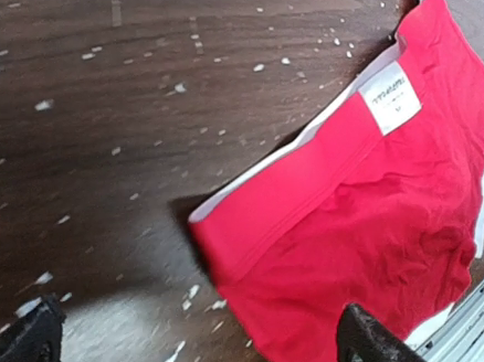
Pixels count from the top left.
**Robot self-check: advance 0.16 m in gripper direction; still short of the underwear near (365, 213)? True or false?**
False.

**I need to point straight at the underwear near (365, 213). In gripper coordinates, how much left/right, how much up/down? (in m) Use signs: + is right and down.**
(+0.09, +0.04)

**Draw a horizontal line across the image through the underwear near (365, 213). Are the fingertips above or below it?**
Below.

